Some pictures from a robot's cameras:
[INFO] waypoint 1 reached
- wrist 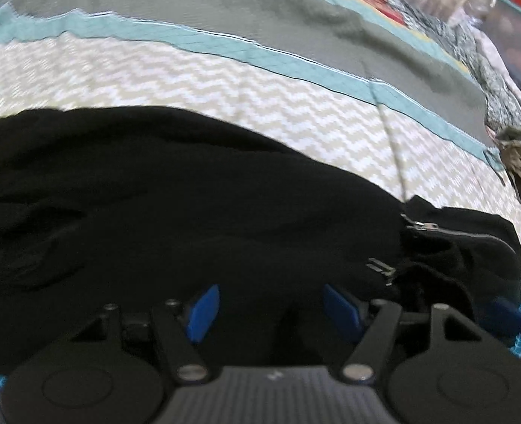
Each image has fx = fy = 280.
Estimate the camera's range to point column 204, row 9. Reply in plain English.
It's about 16.5 inches away.

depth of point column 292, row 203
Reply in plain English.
About 8.3 inches.

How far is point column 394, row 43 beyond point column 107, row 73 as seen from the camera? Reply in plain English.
9.3 inches farther.

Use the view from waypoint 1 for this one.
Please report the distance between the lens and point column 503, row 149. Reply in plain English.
19.4 inches, roughly.

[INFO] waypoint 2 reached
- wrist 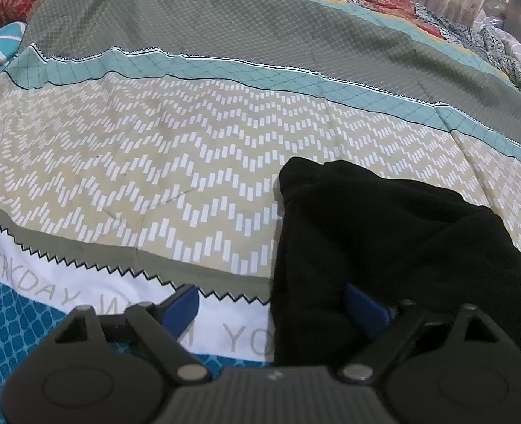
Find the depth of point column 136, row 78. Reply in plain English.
12.8 inches.

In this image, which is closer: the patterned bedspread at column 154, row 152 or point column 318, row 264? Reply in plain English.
It's point column 318, row 264.

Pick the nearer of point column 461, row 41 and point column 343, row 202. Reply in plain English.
Looks like point column 343, row 202.

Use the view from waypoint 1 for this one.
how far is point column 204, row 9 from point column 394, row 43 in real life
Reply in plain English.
Best guess: 16.5 inches.

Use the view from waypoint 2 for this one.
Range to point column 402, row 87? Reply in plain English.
16.7 inches, roughly.

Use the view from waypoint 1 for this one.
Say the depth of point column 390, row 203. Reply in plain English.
Point column 390, row 203 sits about 9.3 inches away.

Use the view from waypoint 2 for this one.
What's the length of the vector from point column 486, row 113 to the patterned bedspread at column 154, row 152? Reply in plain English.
I get 26.5 inches.

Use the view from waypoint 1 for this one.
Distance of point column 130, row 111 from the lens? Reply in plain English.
That's 7.9 inches.

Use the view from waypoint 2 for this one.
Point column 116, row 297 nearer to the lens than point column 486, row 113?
Yes

